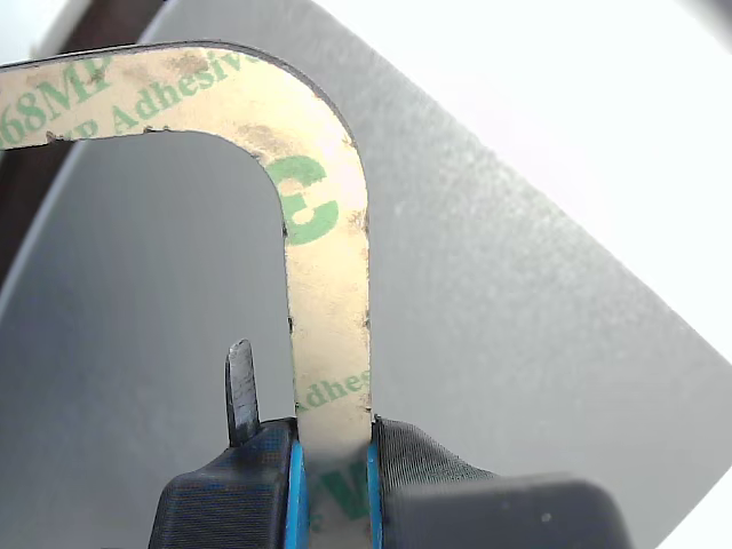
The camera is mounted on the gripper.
As for the point at <542, 79> and the point at <71, 501>, the farther away is the point at <71, 501>.
The real-world distance between the mat @ <515, 343> and the point at <451, 277> is approximately 31 mm.
The distance between the lens and the point at <387, 324> is 236 mm.
